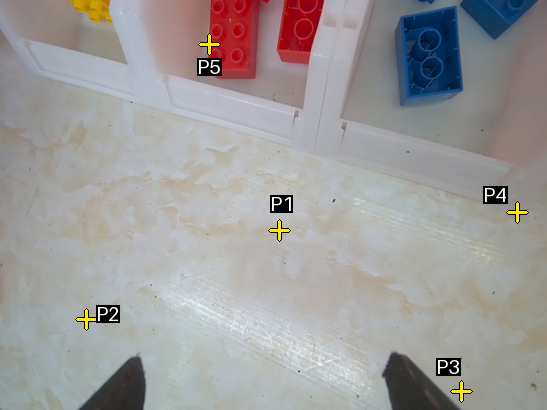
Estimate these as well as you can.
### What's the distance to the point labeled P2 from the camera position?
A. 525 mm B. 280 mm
B

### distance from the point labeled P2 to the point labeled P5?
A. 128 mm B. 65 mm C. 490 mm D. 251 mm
D

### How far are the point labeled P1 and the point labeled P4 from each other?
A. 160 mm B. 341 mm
A

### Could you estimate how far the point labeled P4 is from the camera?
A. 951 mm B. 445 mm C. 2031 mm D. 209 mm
D

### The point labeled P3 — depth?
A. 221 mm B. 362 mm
A

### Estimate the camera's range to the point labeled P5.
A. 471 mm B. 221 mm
B

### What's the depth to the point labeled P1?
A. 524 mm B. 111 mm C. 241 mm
C

